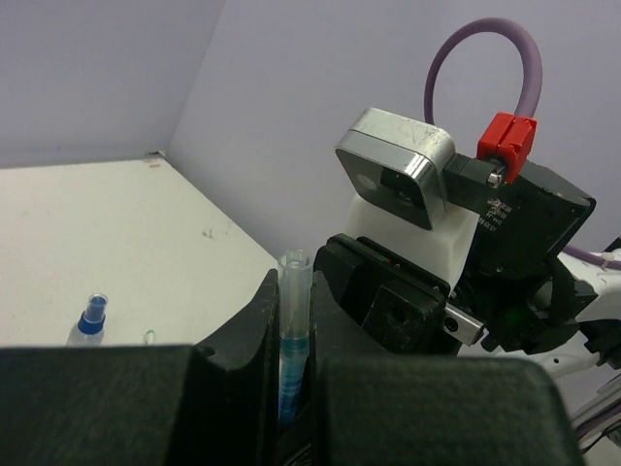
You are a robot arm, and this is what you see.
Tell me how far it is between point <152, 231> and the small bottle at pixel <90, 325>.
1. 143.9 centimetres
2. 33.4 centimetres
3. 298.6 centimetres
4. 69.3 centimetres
2. 33.4 centimetres
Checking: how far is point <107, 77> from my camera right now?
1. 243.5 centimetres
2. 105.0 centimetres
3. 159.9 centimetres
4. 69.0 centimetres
4. 69.0 centimetres
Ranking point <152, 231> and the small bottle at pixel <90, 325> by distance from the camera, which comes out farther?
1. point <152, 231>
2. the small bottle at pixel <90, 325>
1. point <152, 231>
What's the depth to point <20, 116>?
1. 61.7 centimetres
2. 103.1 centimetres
1. 61.7 centimetres
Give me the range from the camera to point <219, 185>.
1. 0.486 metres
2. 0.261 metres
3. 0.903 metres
3. 0.903 metres
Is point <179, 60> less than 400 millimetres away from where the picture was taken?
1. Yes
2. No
2. No
